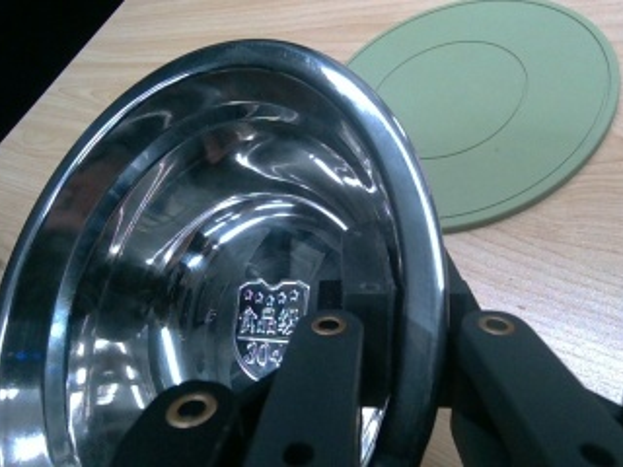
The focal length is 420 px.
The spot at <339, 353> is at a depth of 6.4 cm.
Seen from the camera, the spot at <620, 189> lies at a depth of 15.7 cm.
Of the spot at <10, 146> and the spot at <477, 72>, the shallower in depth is the spot at <477, 72>.
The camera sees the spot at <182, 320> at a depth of 17.9 cm.
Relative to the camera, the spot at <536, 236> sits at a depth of 16.4 cm.
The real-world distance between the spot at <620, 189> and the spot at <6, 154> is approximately 54.3 cm.
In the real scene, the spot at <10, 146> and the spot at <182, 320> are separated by 41.6 cm, point to point.
